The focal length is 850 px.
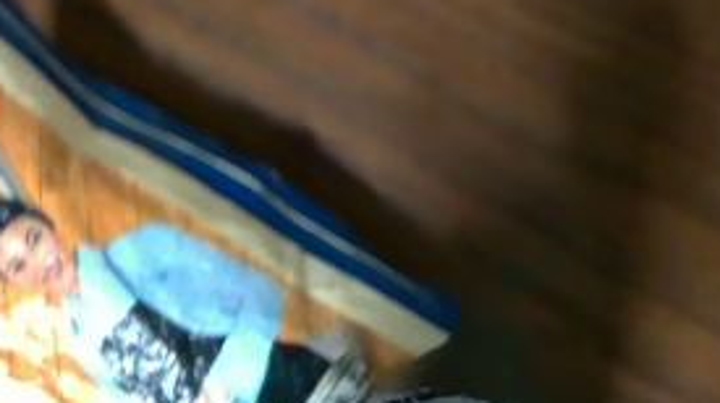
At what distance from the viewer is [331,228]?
0.21m

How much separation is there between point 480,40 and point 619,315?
0.276 feet

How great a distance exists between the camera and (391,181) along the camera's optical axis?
0.752ft

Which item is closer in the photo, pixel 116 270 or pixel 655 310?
pixel 116 270

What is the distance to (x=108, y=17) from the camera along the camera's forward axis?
22.8 centimetres

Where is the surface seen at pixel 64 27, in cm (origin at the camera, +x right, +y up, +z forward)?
(-7.7, 4.6, 22.9)

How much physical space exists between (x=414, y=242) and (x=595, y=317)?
5.4 cm

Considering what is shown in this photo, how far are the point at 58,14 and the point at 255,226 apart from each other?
83mm

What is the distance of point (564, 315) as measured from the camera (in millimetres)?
230

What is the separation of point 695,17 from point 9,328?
0.19 meters

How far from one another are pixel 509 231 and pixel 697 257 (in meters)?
0.05

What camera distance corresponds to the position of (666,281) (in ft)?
0.75

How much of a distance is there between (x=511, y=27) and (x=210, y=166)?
0.09 meters

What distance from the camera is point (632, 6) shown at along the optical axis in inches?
8.89

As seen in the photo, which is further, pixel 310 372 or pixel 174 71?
pixel 174 71

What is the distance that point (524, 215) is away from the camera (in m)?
0.23

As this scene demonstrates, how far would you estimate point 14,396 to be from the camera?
185 millimetres

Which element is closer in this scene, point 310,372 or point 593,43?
point 310,372

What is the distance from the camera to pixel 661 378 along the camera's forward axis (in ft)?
0.76

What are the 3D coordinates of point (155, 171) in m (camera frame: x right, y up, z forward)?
(-0.046, 0.007, 0.196)

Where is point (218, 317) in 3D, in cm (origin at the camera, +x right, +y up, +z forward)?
(-3.0, -2.5, 18.6)
